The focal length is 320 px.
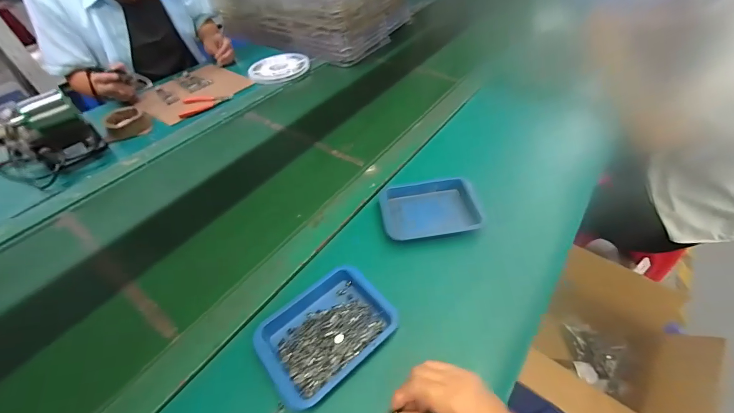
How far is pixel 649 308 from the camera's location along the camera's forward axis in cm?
96.2

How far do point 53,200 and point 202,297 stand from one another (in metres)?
0.428

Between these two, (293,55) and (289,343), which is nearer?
(289,343)

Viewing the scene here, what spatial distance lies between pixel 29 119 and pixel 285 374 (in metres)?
0.705

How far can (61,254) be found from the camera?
0.632 m

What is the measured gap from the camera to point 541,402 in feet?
2.607

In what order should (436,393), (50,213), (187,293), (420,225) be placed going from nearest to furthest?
(436,393), (187,293), (420,225), (50,213)

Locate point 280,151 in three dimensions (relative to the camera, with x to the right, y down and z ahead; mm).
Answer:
(-202, -128, 736)

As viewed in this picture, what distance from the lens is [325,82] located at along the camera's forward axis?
3.441 feet

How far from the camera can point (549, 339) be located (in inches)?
42.88

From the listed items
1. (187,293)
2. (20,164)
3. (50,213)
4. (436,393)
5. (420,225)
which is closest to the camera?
(436,393)

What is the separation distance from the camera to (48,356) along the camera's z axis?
0.441 m

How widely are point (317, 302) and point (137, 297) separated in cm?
26.3

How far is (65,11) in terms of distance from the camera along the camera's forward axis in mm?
832

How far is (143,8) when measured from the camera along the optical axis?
36.66 inches

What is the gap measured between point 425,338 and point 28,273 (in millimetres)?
735

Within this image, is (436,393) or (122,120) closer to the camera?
(436,393)

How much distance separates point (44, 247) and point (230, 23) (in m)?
0.897

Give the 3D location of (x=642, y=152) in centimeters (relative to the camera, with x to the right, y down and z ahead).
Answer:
(70.3, -13.9, 80.7)

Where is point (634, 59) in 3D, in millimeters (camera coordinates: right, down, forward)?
(648, -357, 767)

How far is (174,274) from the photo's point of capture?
0.462m

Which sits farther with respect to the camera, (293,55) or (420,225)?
(293,55)

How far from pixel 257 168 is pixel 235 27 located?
716 mm
